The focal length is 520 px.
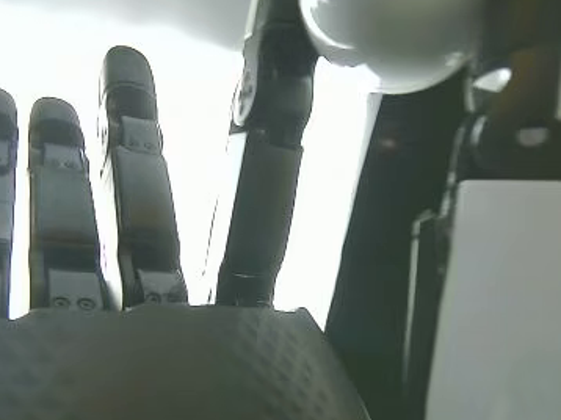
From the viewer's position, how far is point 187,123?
0.450 metres

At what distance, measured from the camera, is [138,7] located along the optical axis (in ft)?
1.357

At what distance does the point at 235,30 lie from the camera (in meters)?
0.470

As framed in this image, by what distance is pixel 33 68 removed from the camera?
37.1 cm

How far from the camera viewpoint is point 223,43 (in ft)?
1.523
